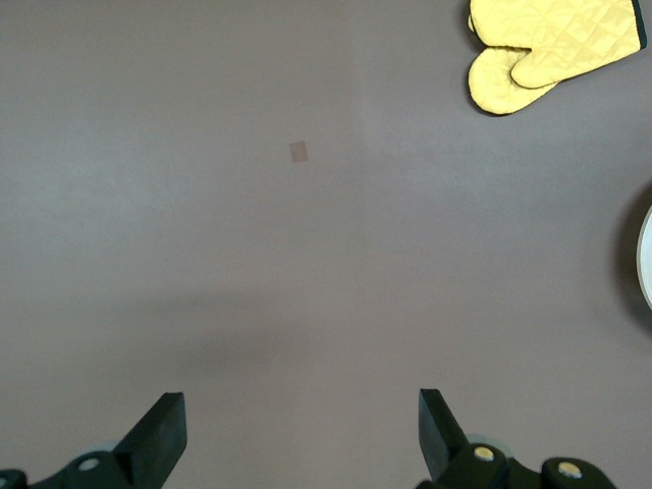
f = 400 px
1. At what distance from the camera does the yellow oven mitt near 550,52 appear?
21.7 inches.
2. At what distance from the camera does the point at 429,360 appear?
24.4 inches.
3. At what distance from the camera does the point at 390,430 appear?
24.9 inches.
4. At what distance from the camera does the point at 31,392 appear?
25.4 inches.
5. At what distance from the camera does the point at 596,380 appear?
24.2 inches.
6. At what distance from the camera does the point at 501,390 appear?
24.5 inches.
